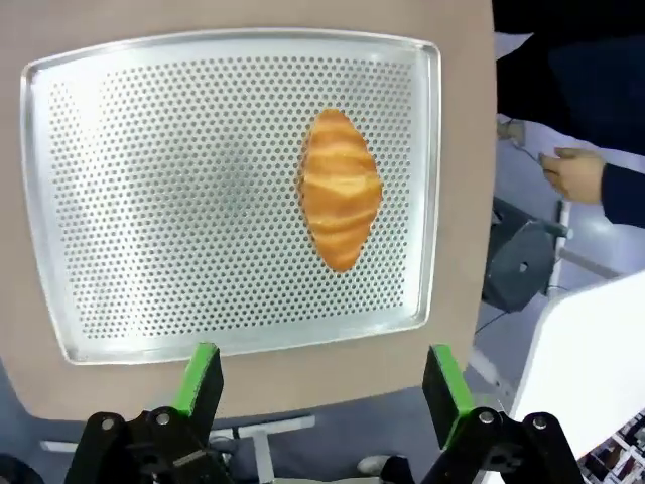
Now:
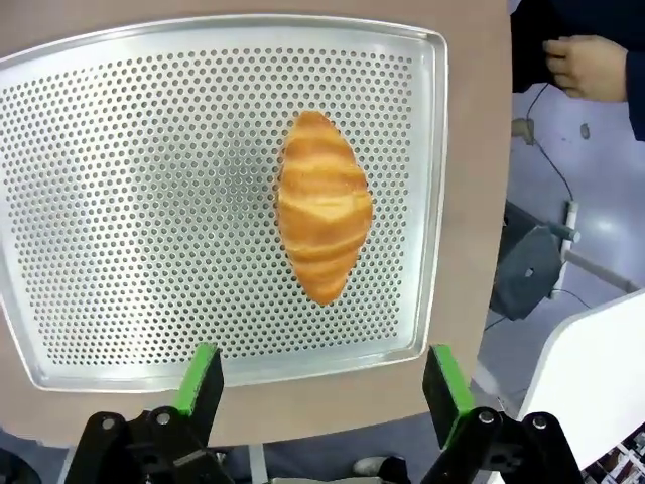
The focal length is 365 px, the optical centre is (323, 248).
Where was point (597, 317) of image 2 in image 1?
[585, 297]
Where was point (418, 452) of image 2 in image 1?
[420, 450]
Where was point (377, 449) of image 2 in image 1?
[380, 447]
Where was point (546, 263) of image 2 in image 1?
[540, 258]
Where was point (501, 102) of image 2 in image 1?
[487, 103]
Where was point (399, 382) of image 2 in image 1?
[406, 349]
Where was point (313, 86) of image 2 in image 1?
[330, 88]
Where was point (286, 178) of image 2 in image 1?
[311, 163]
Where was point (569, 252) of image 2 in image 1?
[564, 249]
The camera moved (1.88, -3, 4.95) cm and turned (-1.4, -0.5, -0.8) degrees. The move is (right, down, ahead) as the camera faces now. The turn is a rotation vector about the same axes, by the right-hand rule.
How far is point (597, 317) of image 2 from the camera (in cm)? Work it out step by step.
In image 1: (585, 297)
Lens distortion: too large to triangulate
Depth ≈ 44.2 cm
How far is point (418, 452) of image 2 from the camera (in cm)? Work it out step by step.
In image 1: (420, 450)
Lens distortion: too large to triangulate
Depth ≈ 177.0 cm
